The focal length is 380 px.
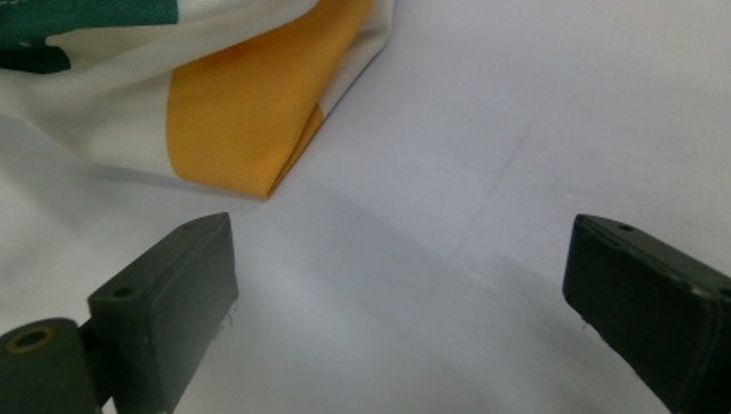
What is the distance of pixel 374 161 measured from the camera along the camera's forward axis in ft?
0.489

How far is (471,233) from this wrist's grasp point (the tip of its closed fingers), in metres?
0.036

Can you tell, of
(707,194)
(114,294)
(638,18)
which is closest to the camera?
(114,294)

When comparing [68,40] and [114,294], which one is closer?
[114,294]

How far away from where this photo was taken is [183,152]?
14.0 cm

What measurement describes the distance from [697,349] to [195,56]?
14.5 centimetres

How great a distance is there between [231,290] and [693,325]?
0.092 m

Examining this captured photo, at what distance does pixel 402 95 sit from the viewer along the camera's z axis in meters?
0.157

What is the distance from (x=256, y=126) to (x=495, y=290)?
10.2 cm

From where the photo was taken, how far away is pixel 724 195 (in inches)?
4.83

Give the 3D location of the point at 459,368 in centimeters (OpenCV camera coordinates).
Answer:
(3.0, 5.1, 11.9)

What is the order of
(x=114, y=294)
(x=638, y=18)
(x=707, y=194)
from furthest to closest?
(x=638, y=18) > (x=707, y=194) > (x=114, y=294)

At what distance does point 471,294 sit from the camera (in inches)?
4.95

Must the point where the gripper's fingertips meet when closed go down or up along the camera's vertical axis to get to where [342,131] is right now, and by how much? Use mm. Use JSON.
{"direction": "up", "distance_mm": 38}

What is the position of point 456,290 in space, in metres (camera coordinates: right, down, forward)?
(0.031, 0.028, 0.127)

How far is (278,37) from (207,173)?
0.186 feet

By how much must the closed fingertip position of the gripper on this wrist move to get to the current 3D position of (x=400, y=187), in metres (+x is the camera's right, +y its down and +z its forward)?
(0.005, -0.014, 0.031)

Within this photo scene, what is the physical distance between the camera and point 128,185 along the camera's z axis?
166 mm

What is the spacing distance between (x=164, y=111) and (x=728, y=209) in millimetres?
196

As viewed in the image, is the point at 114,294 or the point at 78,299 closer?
the point at 114,294

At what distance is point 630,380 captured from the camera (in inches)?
4.32

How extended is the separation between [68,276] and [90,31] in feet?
0.321

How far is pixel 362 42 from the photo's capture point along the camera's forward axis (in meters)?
0.151

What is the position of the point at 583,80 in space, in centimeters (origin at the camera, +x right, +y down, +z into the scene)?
(8.6, -5.0, 14.6)

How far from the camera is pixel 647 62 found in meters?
0.144

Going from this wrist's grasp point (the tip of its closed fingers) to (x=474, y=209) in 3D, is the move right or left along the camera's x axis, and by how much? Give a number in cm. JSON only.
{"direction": "right", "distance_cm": 3.1}
